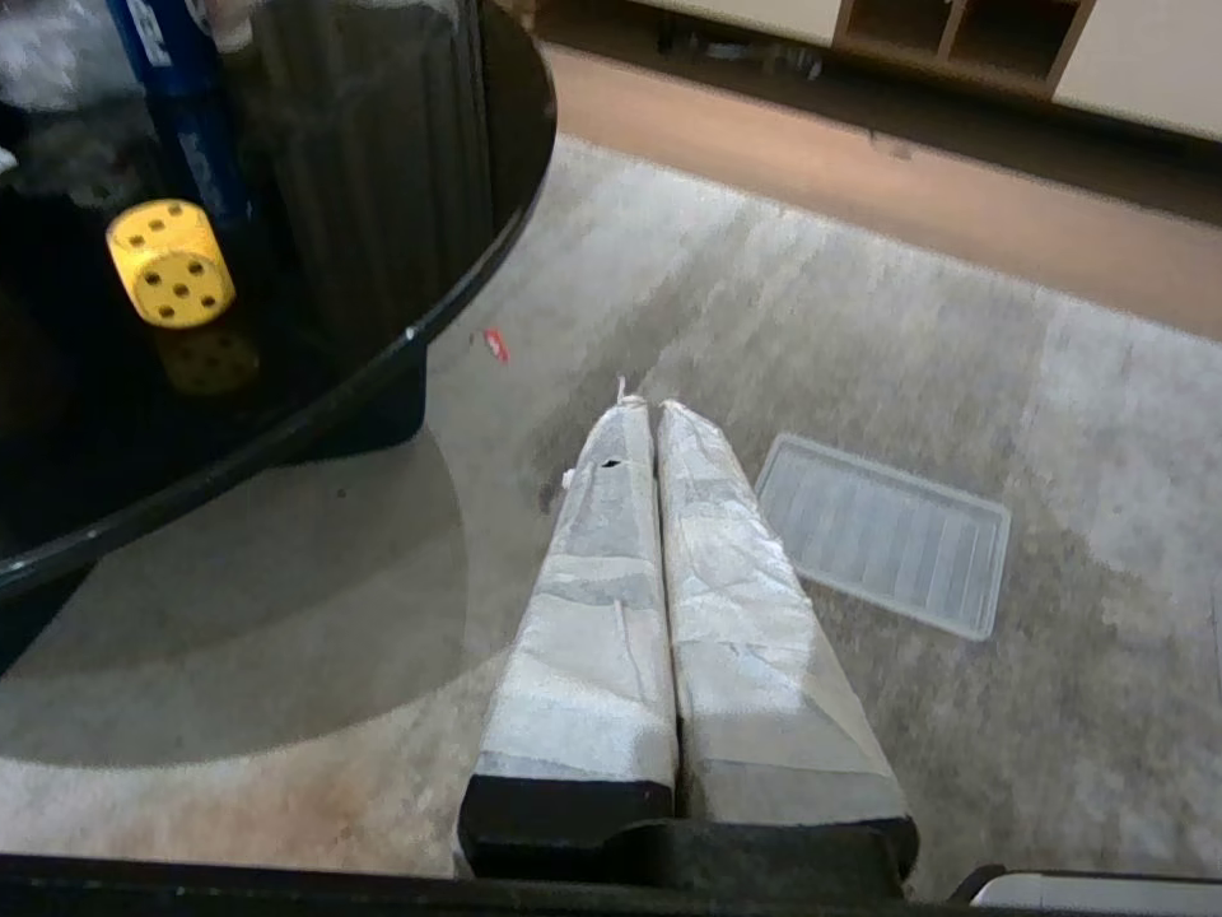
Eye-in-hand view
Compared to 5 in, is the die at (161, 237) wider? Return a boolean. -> false
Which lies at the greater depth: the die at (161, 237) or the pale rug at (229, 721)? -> the pale rug
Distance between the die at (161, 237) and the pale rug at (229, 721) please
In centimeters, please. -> approx. 50.1 cm
